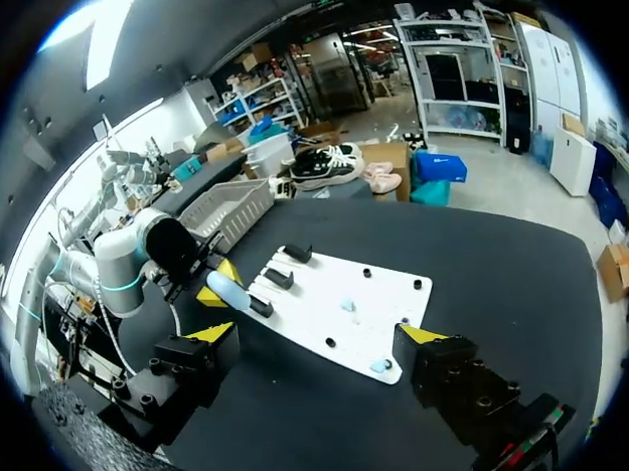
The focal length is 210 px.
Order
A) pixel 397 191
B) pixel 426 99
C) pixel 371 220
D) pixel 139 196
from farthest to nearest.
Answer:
pixel 139 196, pixel 426 99, pixel 397 191, pixel 371 220

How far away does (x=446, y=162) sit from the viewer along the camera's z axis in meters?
1.096

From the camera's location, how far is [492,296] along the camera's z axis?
21.4 centimetres

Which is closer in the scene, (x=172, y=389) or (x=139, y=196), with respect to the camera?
(x=172, y=389)

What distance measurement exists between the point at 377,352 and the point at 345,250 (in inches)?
7.82

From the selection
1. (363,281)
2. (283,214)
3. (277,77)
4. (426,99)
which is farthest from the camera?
(277,77)

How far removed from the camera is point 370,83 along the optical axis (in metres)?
3.976

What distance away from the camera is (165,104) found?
3.190m

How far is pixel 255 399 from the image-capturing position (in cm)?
22.6

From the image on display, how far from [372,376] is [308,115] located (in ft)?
12.075

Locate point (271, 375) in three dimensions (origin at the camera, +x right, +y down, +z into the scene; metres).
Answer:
(-0.062, 0.198, 0.249)

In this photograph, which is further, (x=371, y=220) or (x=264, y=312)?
(x=371, y=220)

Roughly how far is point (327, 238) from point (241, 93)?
4.262 meters

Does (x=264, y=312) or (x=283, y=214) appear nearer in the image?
(x=264, y=312)

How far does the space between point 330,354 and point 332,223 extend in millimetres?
276

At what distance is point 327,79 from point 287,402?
4782mm

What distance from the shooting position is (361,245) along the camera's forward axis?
14.95 inches

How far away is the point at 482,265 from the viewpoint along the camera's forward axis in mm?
255

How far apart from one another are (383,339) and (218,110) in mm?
5247

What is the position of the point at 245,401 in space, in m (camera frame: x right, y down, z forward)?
(-0.102, 0.237, 0.225)

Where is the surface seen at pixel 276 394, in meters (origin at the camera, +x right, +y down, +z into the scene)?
(-0.053, 0.214, 0.226)

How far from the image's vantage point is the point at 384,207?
43.5 cm

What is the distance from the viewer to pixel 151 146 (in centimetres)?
146.8
